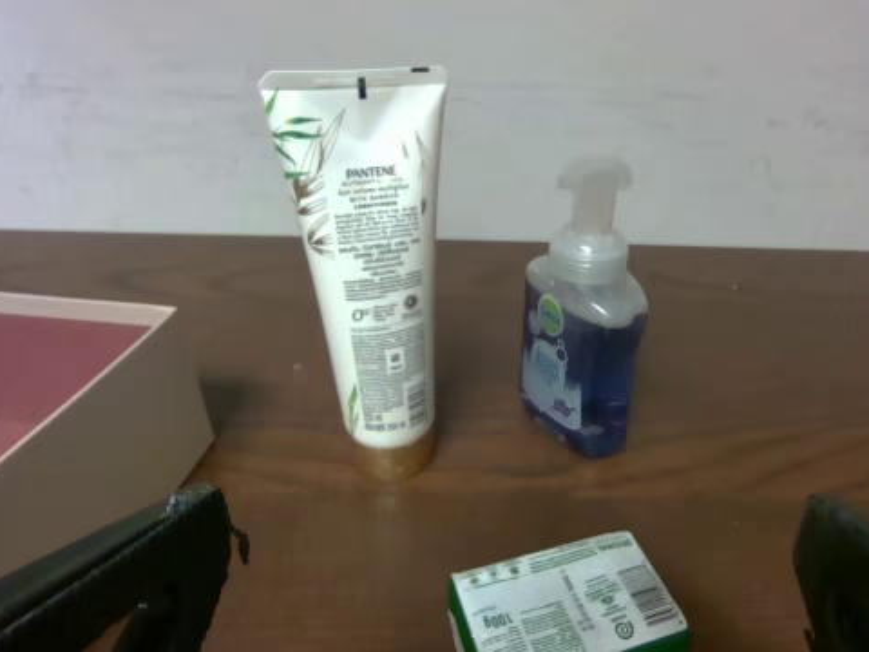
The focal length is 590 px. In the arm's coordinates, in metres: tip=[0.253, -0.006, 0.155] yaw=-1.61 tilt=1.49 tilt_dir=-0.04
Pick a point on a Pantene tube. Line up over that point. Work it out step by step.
Pantene tube: at (355, 118)
Spot straight below the gripper: below the image
Offset right in the image ≈ -0.063 m
Offset up in the image ≈ 0.188 m
Image right, in the arm's axes = (cos(yaw), sin(yaw)) = (cos(-1.61), sin(-1.61)) = (-0.039, -0.999)
Image up, in the arm's axes = (-sin(yaw), cos(yaw)) = (0.999, -0.039)
Move = offset right × image right + offset up × image up = -0.063 × (-0.039, -0.999) + 0.188 × (0.999, -0.039) = (0.190, 0.056) m
Target = tip + move = (0.253, -0.006) + (0.190, 0.056) = (0.443, 0.050) m
Length of the move = √(0.190² + 0.056²) = 0.198 m
Already lined up (within 0.02 m)? 0.198 ≥ 0.02, so no
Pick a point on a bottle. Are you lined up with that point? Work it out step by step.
Bottle: at (585, 314)
Spot straight below the gripper: below the image
Offset right in the image ≈ 0.039 m
Offset up in the image ≈ 0.204 m
Image right, in the arm's axes = (cos(yaw), sin(yaw)) = (cos(-1.61), sin(-1.61)) = (-0.039, -0.999)
Image up, in the arm's axes = (-sin(yaw), cos(yaw)) = (0.999, -0.039)
Move = offset right × image right + offset up × image up = 0.039 × (-0.039, -0.999) + 0.204 × (0.999, -0.039) = (0.202, -0.047) m
Target = tip + move = (0.253, -0.006) + (0.202, -0.047) = (0.455, -0.053) m
Length of the move = √(0.202² + (-0.047)²) = 0.207 m
Lined up (within 0.02 m)? 0.207 ≥ 0.02, so no
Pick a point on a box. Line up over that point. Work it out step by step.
Box: at (73, 435)
Spot straight below the gripper: below the image
Offset right in the image ≈ -0.179 m
Offset up in the image ≈ 0.117 m
Image right, in the arm's axes = (cos(yaw), sin(yaw)) = (cos(-1.61), sin(-1.61)) = (-0.039, -0.999)
Image up, in the arm's axes = (-sin(yaw), cos(yaw)) = (0.999, -0.039)
Move = offset right × image right + offset up × image up = -0.179 × (-0.039, -0.999) + 0.117 × (0.999, -0.039) = (0.124, 0.174) m
Target = tip + move = (0.253, -0.006) + (0.124, 0.174) = (0.377, 0.168) m
Length of the move = √(0.124² + 0.174²) = 0.214 m
Already lined up (within 0.02 m)? 0.214 ≥ 0.02, so no
